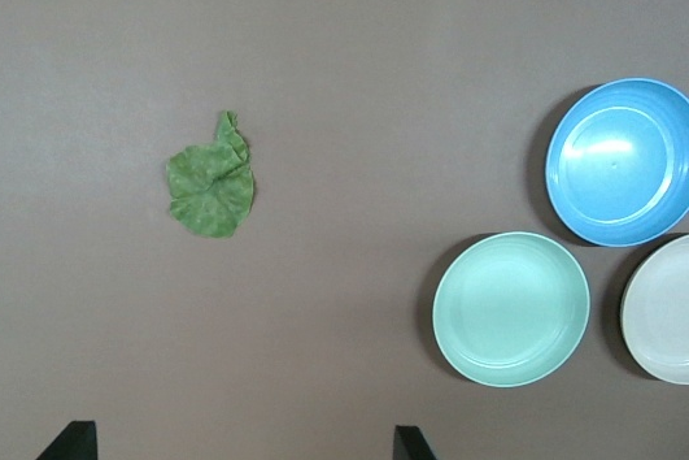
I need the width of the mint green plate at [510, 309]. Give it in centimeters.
20
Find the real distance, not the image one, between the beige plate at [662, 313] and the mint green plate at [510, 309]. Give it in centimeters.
20
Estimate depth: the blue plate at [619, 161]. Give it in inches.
24
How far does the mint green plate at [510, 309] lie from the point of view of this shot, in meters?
0.63
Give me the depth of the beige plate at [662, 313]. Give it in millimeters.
639
